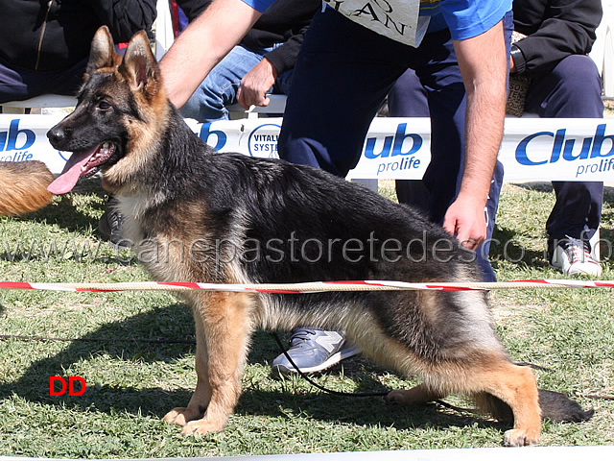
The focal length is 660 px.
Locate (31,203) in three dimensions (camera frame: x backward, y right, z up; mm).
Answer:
(-3156, -1314, 130)

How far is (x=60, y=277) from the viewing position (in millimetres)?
4754

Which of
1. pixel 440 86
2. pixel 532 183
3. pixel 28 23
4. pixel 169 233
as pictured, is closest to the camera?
pixel 169 233

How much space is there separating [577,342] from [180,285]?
2.55 meters

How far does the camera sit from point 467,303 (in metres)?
2.79

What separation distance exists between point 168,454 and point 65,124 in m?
1.43

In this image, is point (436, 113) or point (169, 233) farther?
point (436, 113)

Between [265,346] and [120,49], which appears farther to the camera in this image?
[120,49]

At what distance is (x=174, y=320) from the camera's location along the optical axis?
4.13 metres

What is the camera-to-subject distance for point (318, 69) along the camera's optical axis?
3.47m

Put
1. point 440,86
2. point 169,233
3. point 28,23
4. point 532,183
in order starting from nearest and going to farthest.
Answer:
1. point 169,233
2. point 440,86
3. point 28,23
4. point 532,183

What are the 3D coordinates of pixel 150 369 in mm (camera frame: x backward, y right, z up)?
(-3518, -833, -736)

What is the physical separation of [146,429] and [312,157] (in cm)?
155

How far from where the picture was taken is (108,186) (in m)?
2.94

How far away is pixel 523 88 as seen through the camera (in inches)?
218

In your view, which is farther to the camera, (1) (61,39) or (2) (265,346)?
(1) (61,39)

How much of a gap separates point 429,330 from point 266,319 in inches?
28.8

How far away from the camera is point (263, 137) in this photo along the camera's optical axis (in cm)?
531

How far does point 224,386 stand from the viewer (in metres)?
2.84

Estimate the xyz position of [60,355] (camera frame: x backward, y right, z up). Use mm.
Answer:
(-3596, -1336, -680)

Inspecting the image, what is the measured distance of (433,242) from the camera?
2.84 m

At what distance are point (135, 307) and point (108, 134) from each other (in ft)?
5.76

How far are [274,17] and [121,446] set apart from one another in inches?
162
